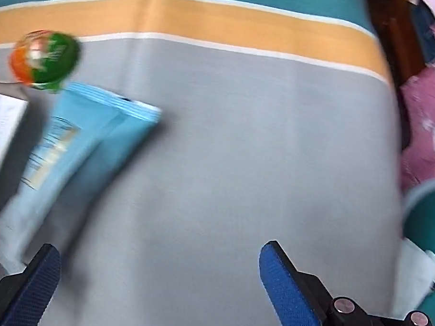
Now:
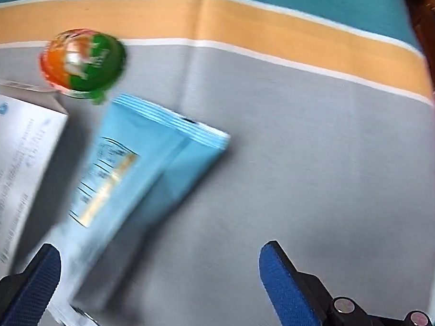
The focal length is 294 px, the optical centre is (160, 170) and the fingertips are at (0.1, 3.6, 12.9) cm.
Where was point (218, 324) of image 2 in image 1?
[160, 287]
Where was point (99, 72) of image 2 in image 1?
[57, 65]
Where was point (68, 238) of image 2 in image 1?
[21, 199]
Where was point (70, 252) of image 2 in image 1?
[22, 211]
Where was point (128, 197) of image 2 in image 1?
[68, 163]
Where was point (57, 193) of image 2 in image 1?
[18, 168]
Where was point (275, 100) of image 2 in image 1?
[212, 81]
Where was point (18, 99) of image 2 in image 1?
out of view
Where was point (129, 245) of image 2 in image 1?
[73, 209]
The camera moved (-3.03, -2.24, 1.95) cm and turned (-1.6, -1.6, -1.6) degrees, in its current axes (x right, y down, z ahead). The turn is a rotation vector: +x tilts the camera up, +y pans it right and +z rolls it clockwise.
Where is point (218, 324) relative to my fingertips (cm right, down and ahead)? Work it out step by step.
Match in image 1: (160, 287)
Lens distortion: too large to triangulate
Estimated depth ≈ 14.6 cm
Right of the camera ≈ 3.3 cm
Down from the camera ≈ 8.7 cm
From the fingertips = (right, down, depth) - fingertips = (3.3, 8.7, 14.6) - (0.1, 3.6, 12.9) = (3.2, 5.1, 1.7) cm
Between the fingers? no
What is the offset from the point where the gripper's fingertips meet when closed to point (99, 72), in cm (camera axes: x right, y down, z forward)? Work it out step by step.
Match in image 1: (57, 65)
Lens distortion: too large to triangulate
Estimated depth ≈ 17.6 cm
Right of the camera ≈ -3.8 cm
Down from the camera ≈ -6.2 cm
From the fingertips = (right, down, depth) - fingertips = (-3.8, -6.2, 17.6) - (0.1, 3.6, 12.9) = (-3.9, -9.8, 4.7) cm
Between the fingers? no
